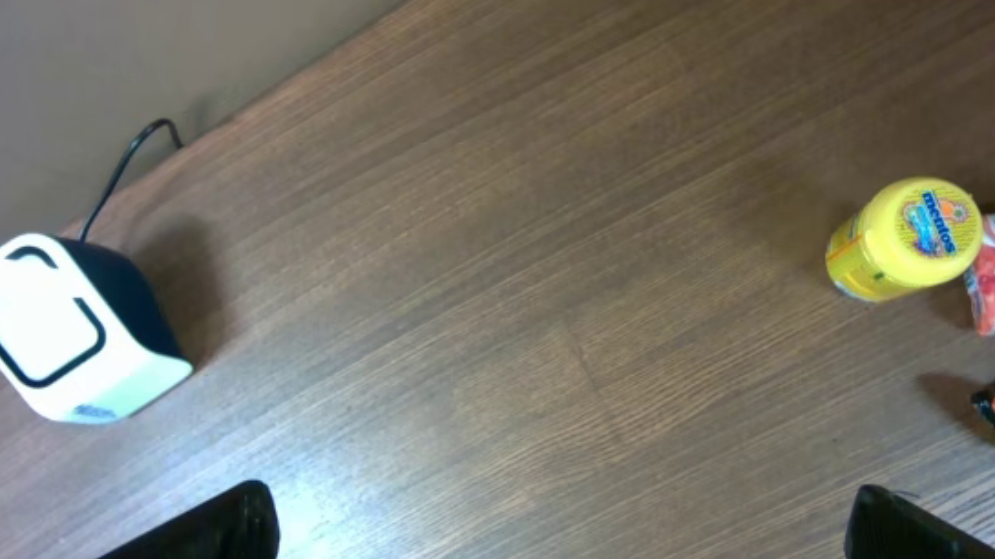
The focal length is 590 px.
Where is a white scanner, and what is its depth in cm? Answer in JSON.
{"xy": [79, 338], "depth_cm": 39.7}
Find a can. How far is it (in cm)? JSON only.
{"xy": [906, 243], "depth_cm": 30.4}
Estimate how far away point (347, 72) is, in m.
0.477
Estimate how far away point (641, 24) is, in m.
0.446
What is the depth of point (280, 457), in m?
0.436
